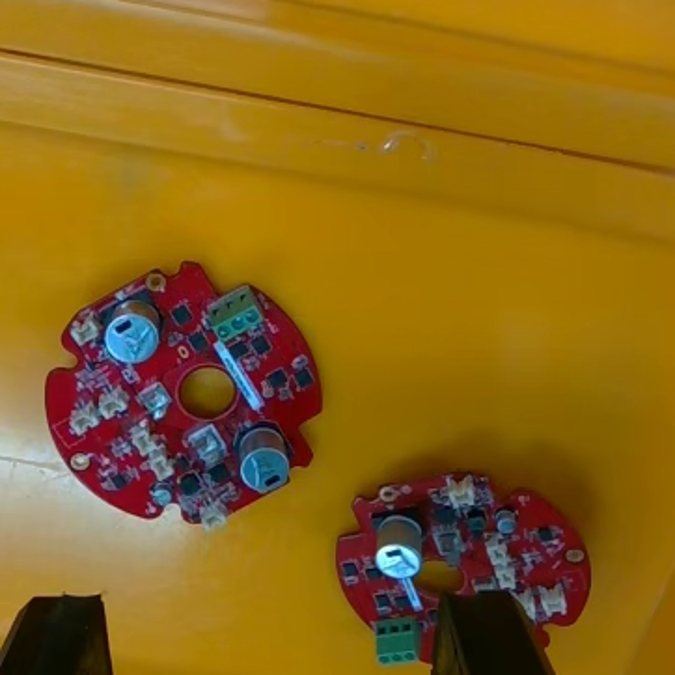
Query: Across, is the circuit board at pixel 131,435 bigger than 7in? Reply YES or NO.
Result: NO
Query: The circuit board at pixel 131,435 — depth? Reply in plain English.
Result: The z-distance from the camera to the circuit board at pixel 131,435 is 0.248m.
